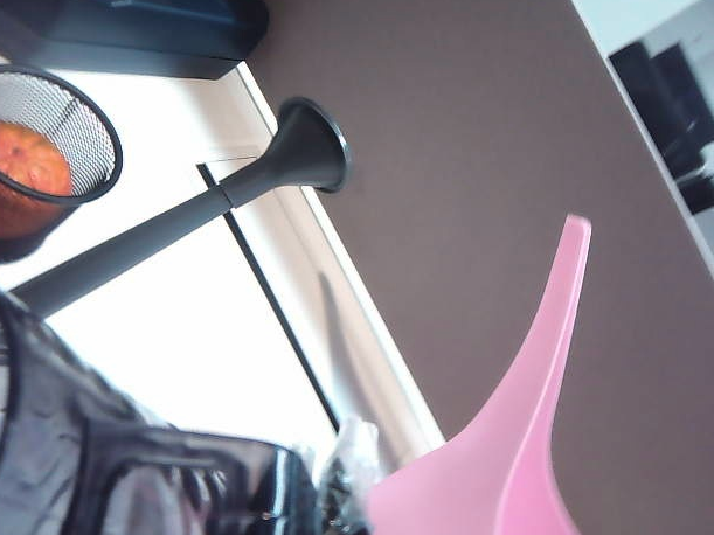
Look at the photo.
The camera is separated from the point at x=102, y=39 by 43.0 centimetres.
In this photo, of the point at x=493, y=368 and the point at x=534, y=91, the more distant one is the point at x=493, y=368.
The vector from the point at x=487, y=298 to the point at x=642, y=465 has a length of 21.0 centimetres.
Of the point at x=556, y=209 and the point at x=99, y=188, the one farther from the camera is the point at x=556, y=209.
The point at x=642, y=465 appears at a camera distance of 50.2 centimetres.
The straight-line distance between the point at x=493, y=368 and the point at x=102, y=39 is 47.3 centimetres.
